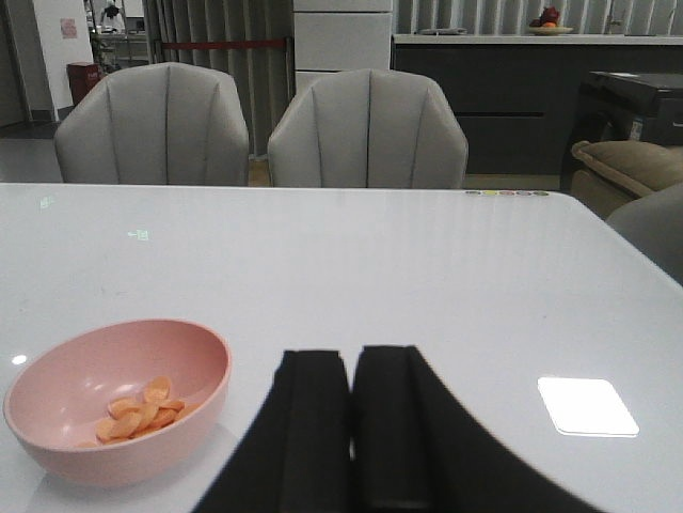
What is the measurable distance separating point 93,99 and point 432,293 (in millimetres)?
1129

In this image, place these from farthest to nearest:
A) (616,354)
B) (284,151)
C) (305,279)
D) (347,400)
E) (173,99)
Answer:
(173,99) → (284,151) → (305,279) → (616,354) → (347,400)

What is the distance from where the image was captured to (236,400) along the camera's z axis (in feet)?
1.328

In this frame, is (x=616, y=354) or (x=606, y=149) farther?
(x=606, y=149)

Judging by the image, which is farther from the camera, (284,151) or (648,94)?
(648,94)

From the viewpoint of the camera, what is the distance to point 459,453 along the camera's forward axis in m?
0.077

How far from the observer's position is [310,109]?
1.300 meters

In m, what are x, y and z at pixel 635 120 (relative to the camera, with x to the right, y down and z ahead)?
(0.937, -0.391, 1.671)

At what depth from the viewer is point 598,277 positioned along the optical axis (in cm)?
60.9

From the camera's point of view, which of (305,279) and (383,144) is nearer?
(305,279)

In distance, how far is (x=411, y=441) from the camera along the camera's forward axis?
3.52 inches

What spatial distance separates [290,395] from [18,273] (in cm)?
62.6

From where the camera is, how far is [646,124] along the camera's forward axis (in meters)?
1.612

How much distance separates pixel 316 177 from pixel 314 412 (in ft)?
4.065

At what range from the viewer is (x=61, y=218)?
2.567ft

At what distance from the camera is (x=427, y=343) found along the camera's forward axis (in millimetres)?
480

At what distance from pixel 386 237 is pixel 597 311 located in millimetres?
277

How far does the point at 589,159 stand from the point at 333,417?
5.444 feet

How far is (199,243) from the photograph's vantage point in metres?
0.698

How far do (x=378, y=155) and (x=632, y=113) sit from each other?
93.3cm

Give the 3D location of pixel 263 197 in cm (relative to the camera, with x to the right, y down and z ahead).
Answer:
(-12.6, -7.9, 88.0)

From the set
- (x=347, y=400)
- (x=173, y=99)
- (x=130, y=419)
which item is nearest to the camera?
(x=347, y=400)

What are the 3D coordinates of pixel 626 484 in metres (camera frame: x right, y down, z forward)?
(0.183, 0.152, 0.335)
